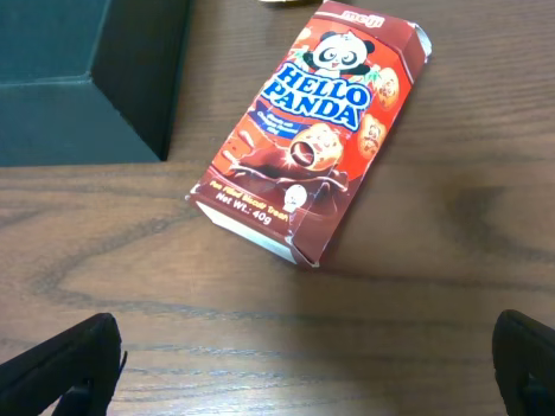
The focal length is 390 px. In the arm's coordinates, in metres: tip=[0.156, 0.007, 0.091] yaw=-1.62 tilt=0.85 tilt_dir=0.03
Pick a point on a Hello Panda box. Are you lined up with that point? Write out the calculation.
Hello Panda box: pixel (275, 189)
Going straight down, the gripper lands at: (318, 356)
Error right in the image ≈ -0.017 m
Error up in the image ≈ 0.070 m
Image right, in the arm's axes = (cos(yaw), sin(yaw)) = (cos(-1.62), sin(-1.62)) = (-0.049, -0.999)
Image up, in the arm's axes = (-sin(yaw), cos(yaw)) = (0.999, -0.049)
Move = error right × image right + error up × image up = -0.017 × (-0.049, -0.999) + 0.070 × (0.999, -0.049) = (0.071, 0.014) m
New position = tip + move = (0.156, 0.007) + (0.071, 0.014) = (0.227, 0.021) m
Length of the move = √(0.071² + 0.014²) = 0.072 m
Lined up (within 0.02 m)? 0.072 ≥ 0.02, so no
